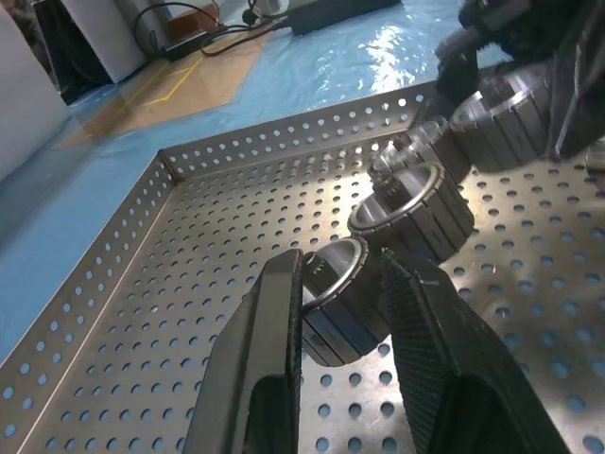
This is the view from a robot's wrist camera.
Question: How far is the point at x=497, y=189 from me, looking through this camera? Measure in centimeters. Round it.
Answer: 24 cm.

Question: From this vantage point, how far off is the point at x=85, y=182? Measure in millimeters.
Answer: 495 mm.

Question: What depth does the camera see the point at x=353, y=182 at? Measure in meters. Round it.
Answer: 0.30 m.

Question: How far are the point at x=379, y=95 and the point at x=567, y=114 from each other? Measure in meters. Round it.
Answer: 0.22 m.

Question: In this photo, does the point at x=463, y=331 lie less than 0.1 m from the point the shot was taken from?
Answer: Yes.

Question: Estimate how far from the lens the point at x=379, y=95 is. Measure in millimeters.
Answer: 320 mm.

